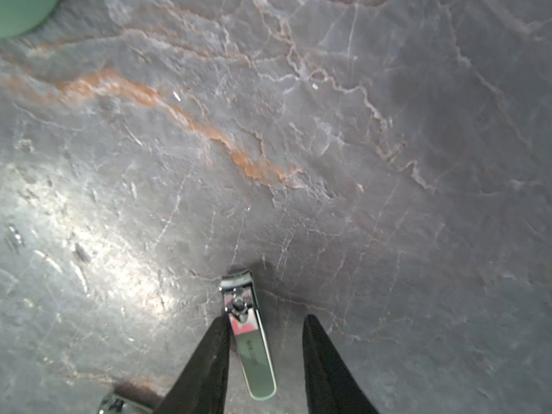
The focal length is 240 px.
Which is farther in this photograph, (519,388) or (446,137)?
(519,388)

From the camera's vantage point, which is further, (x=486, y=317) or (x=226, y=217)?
(x=486, y=317)

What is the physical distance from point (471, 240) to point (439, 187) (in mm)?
28

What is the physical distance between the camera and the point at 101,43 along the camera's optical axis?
0.257 ft

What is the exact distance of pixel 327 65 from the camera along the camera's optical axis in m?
0.089

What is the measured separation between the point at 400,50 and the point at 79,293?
0.153 metres

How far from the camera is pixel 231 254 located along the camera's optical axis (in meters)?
0.096

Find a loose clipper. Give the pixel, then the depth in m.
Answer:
[253, 354], 0.102 m

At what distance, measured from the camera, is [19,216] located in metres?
0.084

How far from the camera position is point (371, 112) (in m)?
0.093

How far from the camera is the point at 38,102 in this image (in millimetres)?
80

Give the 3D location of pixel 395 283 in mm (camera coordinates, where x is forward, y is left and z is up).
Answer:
(106, -52, -31)

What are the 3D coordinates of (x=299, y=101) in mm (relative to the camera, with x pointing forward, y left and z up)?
(89, -9, 37)

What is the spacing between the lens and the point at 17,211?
84mm

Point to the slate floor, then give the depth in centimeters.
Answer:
[410, 180], 9.9 centimeters

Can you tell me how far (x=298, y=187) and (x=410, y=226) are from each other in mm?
51

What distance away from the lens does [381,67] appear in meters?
0.092

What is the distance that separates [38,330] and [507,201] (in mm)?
202

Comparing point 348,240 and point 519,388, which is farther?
point 519,388
